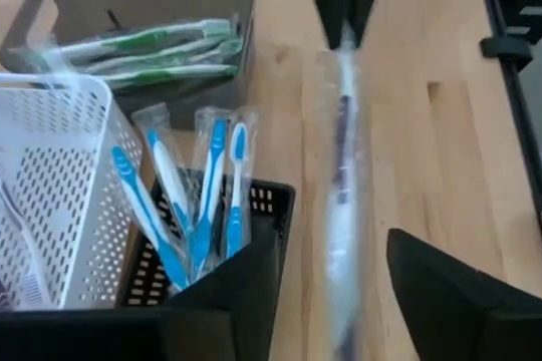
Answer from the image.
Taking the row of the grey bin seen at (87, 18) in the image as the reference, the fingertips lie below it.
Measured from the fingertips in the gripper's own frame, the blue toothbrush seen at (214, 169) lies 7.8 cm left, 2.1 cm down and 14.4 cm forward.
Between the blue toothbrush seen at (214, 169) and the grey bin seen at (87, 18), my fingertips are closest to the blue toothbrush.
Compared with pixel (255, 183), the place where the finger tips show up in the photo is lower.
